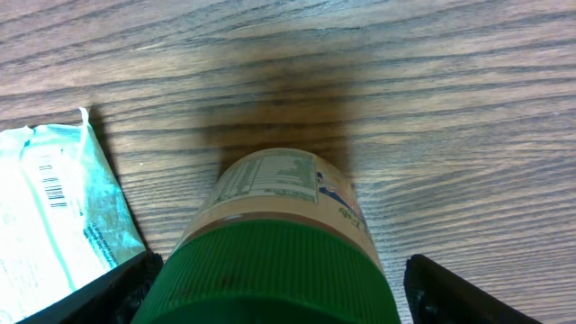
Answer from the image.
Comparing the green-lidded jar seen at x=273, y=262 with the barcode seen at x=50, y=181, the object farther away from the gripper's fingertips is the barcode.
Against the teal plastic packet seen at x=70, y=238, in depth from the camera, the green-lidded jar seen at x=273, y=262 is closer.
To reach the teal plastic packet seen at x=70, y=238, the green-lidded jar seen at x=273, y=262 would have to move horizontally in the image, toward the left.
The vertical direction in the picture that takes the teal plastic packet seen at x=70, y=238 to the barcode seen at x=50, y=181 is up.
